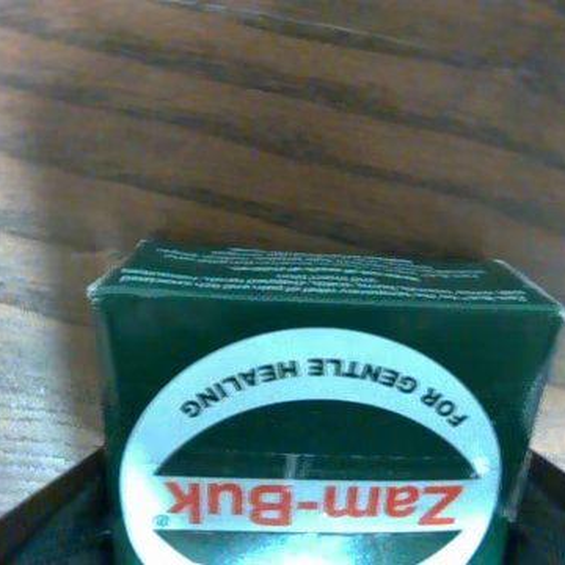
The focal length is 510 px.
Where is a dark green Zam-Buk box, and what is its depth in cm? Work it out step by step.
Pixel: (325, 379)
Edge pixels: (104, 403), (537, 403)
Apparent size = 537 - 104 = 433 px
Physical size ≈ 6.0 cm
Distance = focal length · physical size / apparent size = 510 · 6.0 / 433 = 7.1 cm
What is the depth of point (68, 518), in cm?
6.9
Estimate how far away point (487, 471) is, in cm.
7.3
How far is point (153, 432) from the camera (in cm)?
7.0
